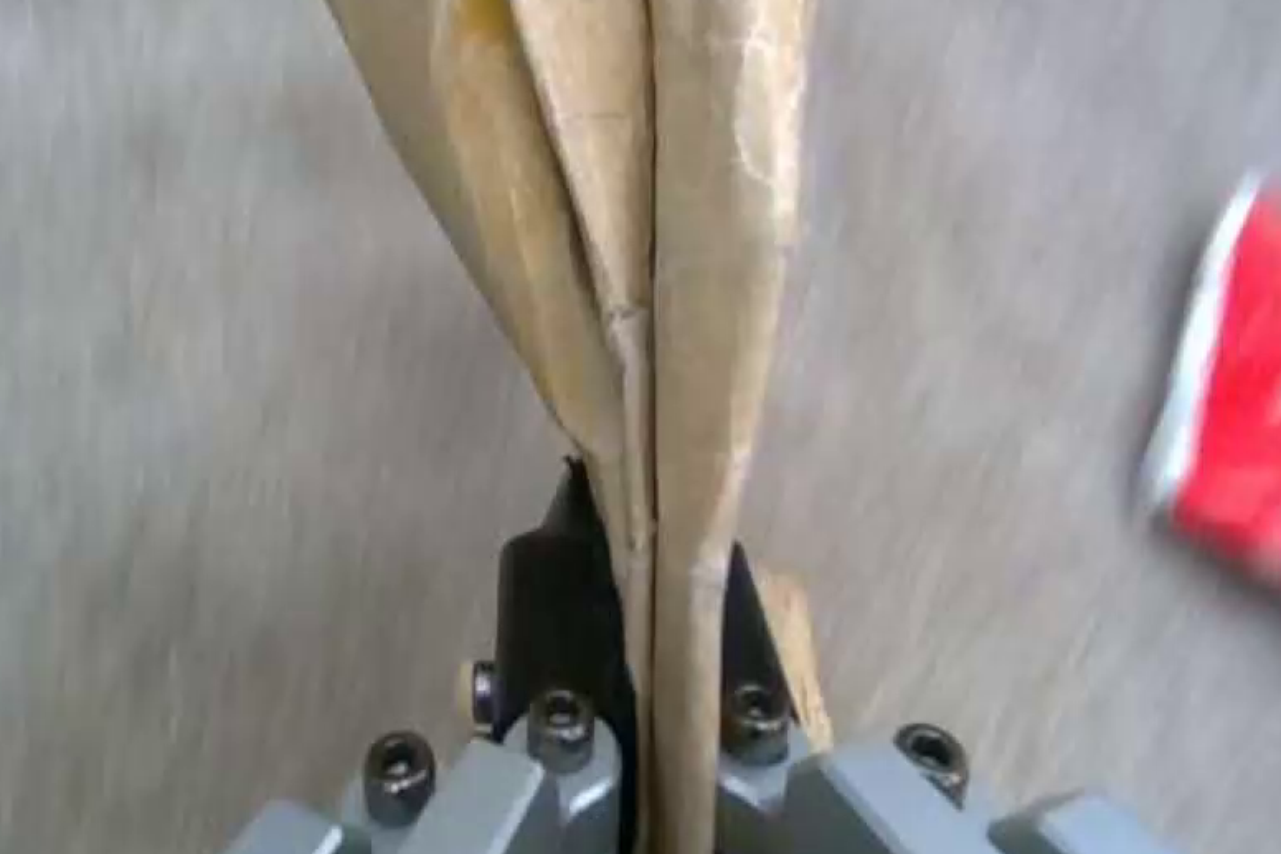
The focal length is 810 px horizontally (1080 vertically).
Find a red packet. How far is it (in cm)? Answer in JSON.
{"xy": [1250, 422], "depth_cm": 24.0}
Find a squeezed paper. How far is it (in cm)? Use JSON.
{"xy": [656, 337], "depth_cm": 9.4}
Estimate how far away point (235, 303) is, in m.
0.17
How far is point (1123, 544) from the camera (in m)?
0.23
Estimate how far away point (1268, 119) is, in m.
0.36
